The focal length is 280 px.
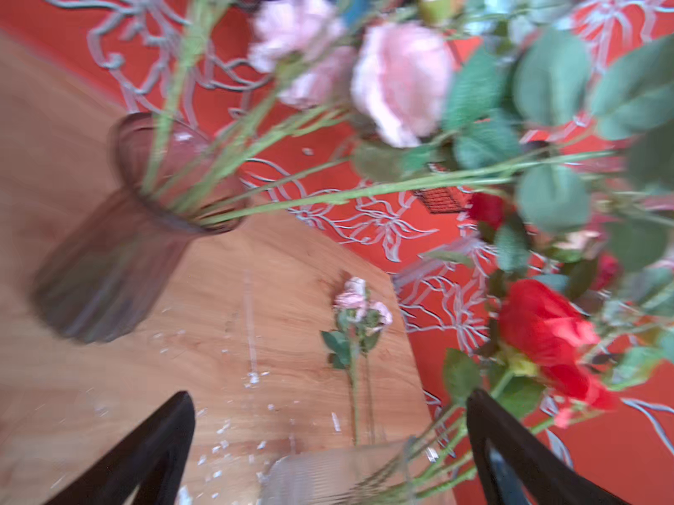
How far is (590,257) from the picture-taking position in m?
0.246

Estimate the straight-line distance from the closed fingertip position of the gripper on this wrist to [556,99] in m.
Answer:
0.167

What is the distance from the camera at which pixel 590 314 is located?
0.241 m

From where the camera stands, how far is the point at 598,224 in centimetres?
17.1

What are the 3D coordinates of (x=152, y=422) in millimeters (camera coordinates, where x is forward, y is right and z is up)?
(76, -50, -43)

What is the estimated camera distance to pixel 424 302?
951 millimetres

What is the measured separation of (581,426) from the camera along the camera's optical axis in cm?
62.3

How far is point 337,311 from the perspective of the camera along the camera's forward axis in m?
0.637

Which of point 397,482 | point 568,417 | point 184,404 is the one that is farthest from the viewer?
point 397,482

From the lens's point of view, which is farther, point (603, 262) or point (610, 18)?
point (610, 18)

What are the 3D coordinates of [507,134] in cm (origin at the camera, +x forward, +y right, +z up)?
(16.2, 9.7, 6.3)

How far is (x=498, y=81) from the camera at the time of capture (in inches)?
5.67

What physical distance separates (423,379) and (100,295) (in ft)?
2.780

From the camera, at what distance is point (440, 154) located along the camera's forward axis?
0.181m

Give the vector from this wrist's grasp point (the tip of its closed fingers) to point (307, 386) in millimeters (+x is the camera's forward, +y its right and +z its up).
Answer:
(381, -46, -160)

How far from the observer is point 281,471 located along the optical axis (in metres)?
0.360

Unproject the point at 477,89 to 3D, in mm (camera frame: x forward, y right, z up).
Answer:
(143, 71, 78)

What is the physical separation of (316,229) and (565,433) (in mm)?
695

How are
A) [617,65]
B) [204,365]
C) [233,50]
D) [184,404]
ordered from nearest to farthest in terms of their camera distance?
[184,404] → [617,65] → [204,365] → [233,50]

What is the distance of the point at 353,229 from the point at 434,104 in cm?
63.5

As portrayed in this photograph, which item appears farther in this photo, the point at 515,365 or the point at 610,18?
the point at 610,18

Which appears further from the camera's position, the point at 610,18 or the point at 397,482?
the point at 610,18

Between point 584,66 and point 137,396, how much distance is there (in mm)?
425

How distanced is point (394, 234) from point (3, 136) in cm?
77.5

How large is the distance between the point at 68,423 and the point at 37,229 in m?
0.187

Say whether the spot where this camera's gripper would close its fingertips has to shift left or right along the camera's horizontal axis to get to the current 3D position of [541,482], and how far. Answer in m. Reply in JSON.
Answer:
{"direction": "right", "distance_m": 0.049}

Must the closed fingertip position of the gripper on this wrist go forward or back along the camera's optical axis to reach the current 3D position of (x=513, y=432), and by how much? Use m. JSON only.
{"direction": "back", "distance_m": 0.020}
